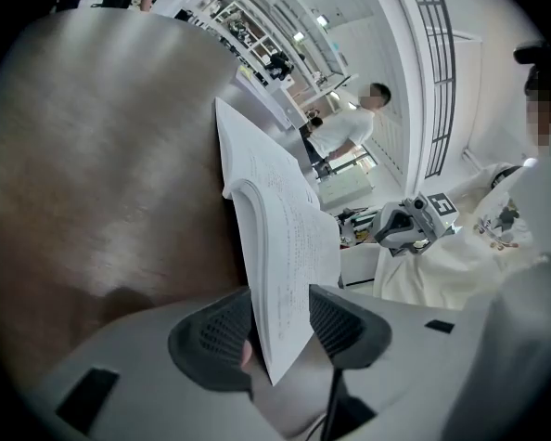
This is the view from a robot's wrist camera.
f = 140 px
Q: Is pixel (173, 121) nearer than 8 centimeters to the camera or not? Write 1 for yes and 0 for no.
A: 0
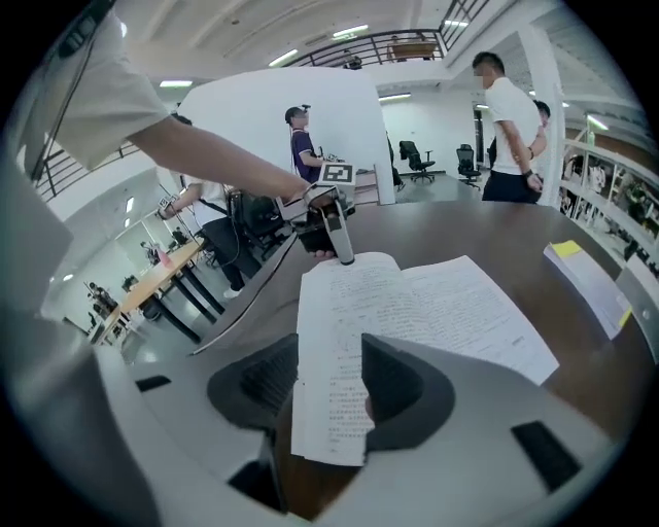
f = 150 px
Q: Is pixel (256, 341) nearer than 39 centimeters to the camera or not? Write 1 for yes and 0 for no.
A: 1
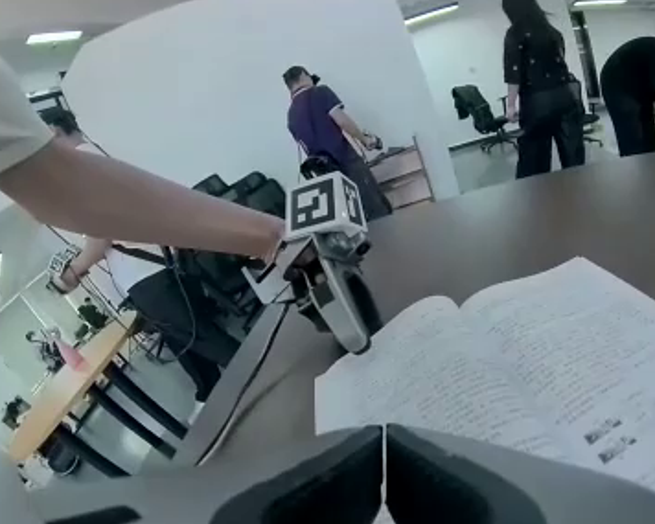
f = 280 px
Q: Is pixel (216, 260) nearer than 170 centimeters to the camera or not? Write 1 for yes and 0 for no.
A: 0
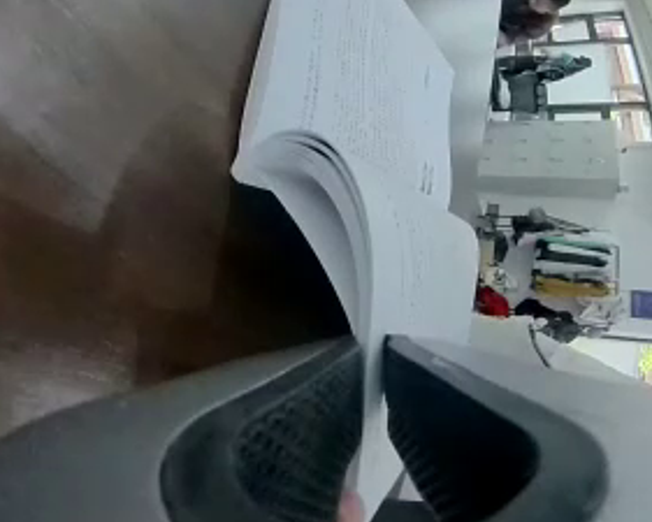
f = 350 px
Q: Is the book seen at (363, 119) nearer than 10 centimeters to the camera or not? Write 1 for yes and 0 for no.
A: 0
